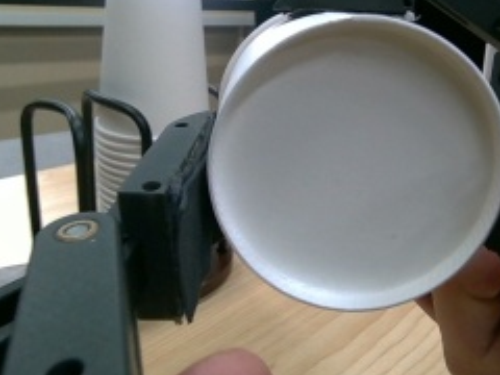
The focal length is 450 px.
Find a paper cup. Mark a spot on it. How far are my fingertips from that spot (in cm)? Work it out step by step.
Where the fingertips would meet: at (338, 169), depth ≈ 11.4 cm
Paper cup: at (359, 148), depth ≈ 9.0 cm
Forward = object depth - fingertip depth = 9.0 - 11.4 = -2.4 cm
Right of the fingertips ≈ 0.2 cm
Down from the fingertips ≈ -0.6 cm
Distance = √(forward² + right² + down²) = √((-2.4)² + 0.2² + (-0.6)²) = 2.5 cm
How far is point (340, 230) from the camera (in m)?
0.090
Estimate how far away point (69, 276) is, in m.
0.060
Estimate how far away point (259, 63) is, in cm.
8.7
